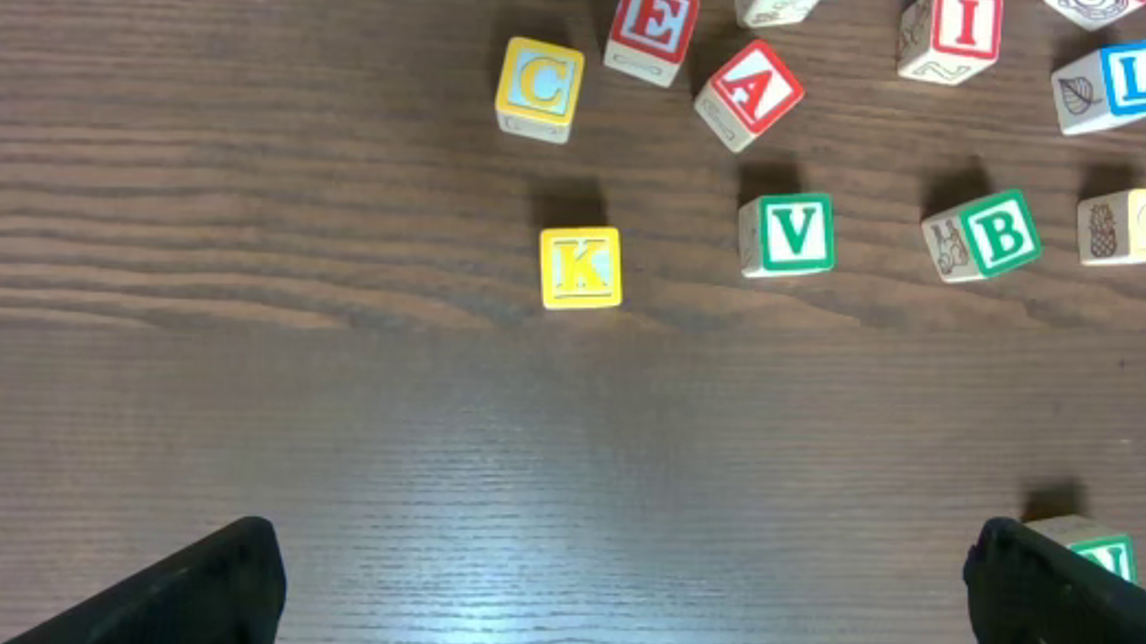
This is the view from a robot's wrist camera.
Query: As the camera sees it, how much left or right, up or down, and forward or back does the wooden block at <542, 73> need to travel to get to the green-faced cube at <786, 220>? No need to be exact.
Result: right: 4 inches, down: 2 inches and forward: 0 inches
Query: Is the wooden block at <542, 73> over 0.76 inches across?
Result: yep
